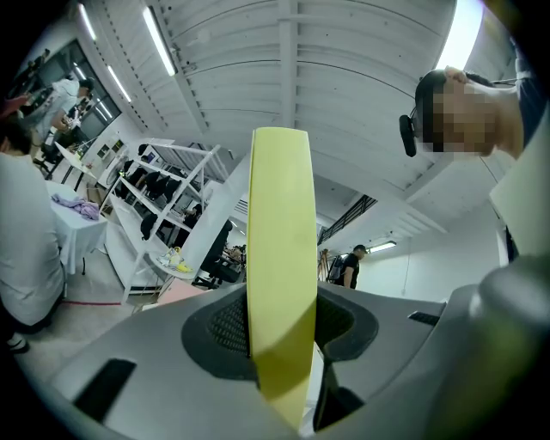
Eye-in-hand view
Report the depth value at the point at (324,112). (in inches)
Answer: Around 50.3 in.
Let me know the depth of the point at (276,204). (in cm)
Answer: 8.5 cm or so.
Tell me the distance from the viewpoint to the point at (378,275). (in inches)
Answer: The camera is 120.5 in from the point at (378,275).
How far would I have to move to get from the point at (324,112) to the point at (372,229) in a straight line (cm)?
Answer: Around 295.0 cm, point to point.
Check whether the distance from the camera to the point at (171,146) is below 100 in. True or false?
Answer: True.
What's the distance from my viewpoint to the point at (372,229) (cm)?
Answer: The point at (372,229) sits about 288.5 cm away.
